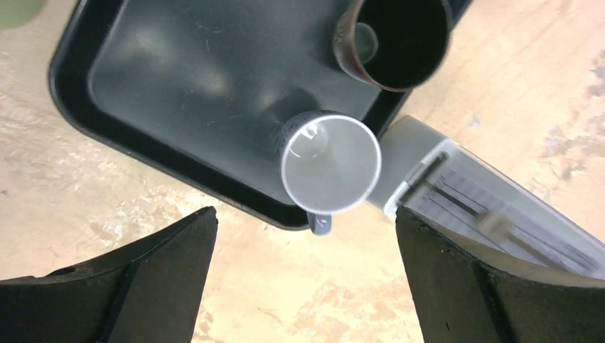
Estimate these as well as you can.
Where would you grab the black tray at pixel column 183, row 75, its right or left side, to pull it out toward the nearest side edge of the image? left
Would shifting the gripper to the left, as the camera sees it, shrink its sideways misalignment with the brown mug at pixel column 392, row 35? no
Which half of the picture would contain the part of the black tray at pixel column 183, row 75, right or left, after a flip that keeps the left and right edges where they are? left
